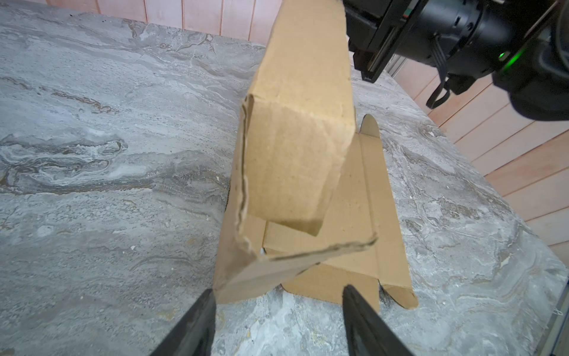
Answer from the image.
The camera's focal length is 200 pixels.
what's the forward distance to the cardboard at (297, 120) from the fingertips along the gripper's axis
about 2.1 cm

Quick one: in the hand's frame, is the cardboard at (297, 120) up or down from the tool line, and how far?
up 7.3 cm

